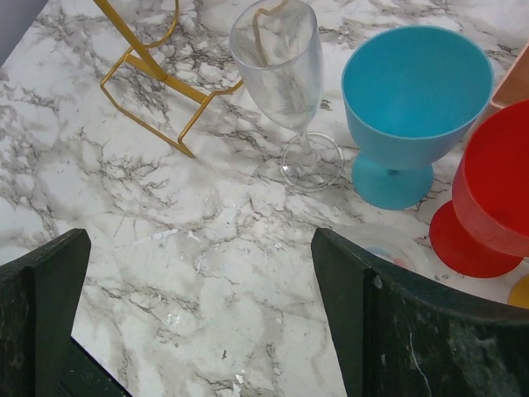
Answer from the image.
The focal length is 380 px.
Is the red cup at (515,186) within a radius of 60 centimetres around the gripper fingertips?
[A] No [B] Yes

B

